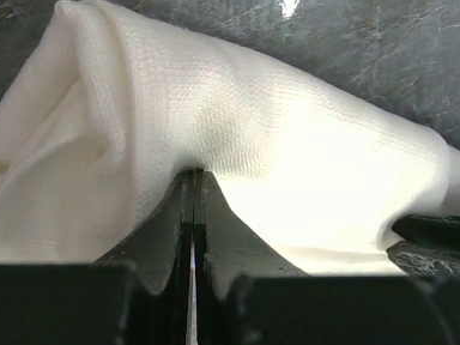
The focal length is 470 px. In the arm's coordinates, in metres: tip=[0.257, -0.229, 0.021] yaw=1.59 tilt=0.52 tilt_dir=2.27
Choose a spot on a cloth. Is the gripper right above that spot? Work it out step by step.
Cloth: pixel (125, 100)
Spot straight below the gripper: (177, 158)
Gap right in the image ≈ -0.020 m
Gap up in the image ≈ 0.035 m
Image right, in the arm's axes = (cos(yaw), sin(yaw)) = (cos(1.59), sin(1.59)) = (-0.019, 1.000)
Image up, in the arm's axes = (-sin(yaw), cos(yaw)) = (-1.000, -0.019)
Move = gap right × image right + gap up × image up = -0.020 × (-0.019, 1.000) + 0.035 × (-1.000, -0.019) = (-0.035, -0.021) m
Goal = tip + move = (0.257, -0.229) + (-0.035, -0.021) = (0.222, -0.250) m
Length of the move = √((-0.035)² + (-0.021)²) = 0.041 m
Lined up (within 0.02 m)? 0.041 ≥ 0.02, so no
